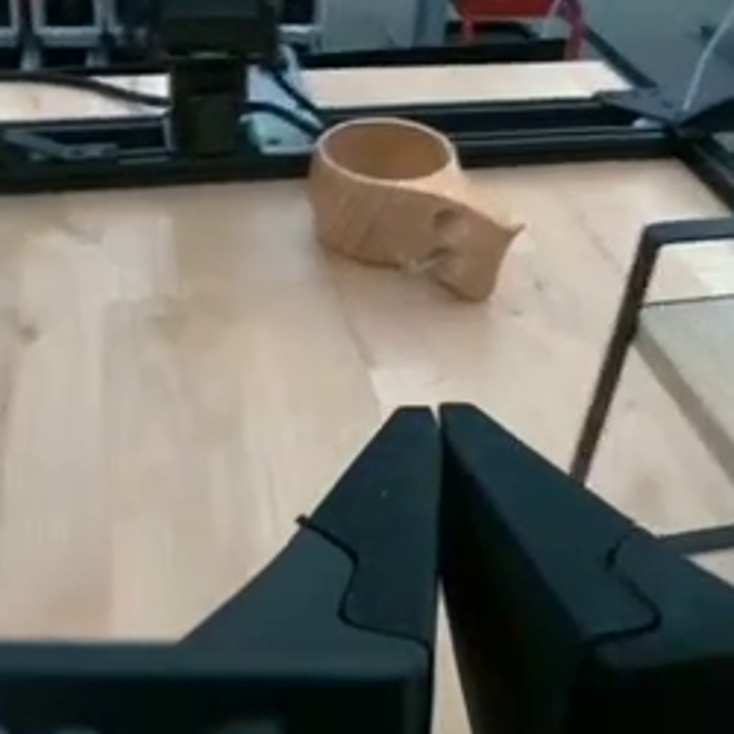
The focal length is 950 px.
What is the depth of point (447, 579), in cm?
8.9
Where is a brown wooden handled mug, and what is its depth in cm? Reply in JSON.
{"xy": [409, 198], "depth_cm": 55.7}
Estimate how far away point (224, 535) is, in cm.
42.4
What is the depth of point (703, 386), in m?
0.301
